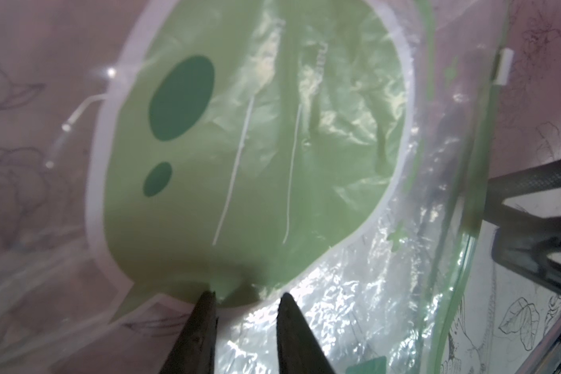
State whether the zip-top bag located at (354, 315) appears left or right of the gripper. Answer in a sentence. The zip-top bag located at (354, 315) is positioned to the gripper's right.
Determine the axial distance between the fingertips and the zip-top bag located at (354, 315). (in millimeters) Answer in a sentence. Looking down the gripper's axis, the fingertips are behind the zip-top bag located at (354, 315) by 21 millimeters.
